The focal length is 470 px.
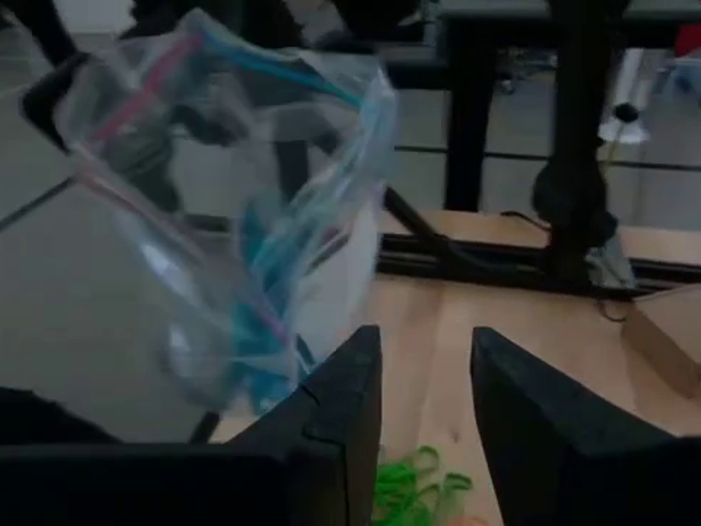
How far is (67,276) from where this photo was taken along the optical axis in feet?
6.101

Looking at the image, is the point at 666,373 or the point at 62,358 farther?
the point at 62,358

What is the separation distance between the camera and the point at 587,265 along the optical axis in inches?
23.67

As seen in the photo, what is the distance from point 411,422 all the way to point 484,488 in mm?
93

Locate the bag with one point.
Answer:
(232,219)

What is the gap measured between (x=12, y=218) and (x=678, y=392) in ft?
8.523

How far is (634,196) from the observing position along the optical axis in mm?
2142

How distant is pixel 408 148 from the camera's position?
272.4 centimetres

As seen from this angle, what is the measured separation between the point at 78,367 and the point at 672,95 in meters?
3.763

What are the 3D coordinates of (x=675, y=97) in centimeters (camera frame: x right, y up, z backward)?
(223.5, 114.1, -312.5)

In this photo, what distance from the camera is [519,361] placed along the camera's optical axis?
81 mm

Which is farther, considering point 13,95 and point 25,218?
point 13,95

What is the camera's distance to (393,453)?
0.452 metres

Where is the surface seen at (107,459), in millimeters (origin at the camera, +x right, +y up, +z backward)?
(-18, -15, -37)

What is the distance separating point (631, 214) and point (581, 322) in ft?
5.831

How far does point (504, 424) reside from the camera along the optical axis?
0.251 ft

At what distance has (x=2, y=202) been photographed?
237.3 cm

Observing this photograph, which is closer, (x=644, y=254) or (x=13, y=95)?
(x=644, y=254)
